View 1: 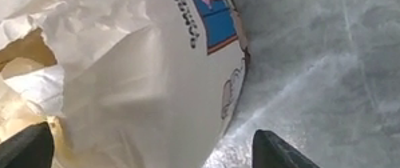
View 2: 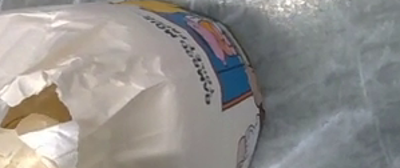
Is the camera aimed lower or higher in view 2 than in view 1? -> higher
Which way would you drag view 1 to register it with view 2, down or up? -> down
